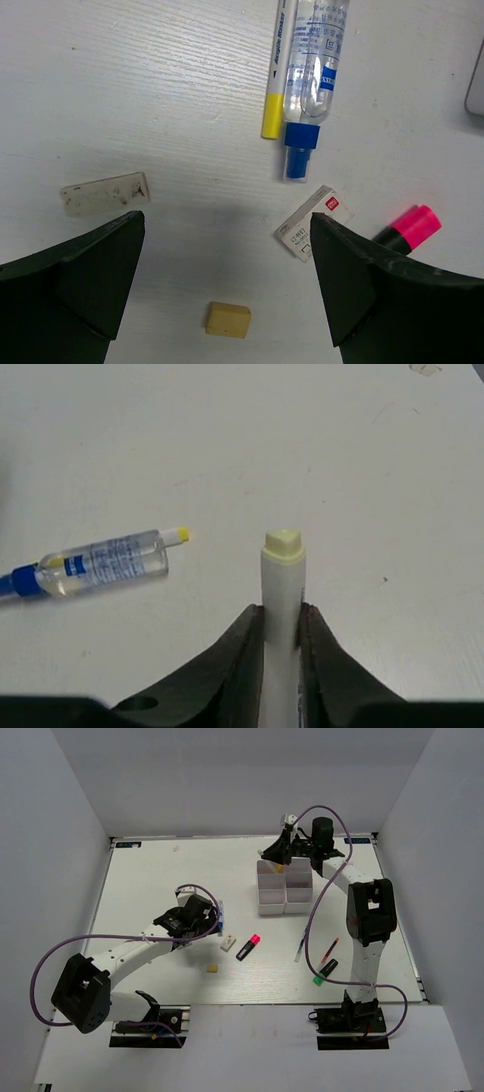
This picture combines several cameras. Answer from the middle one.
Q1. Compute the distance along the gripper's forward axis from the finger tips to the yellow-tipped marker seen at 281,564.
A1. Approx. 0.8 centimeters.

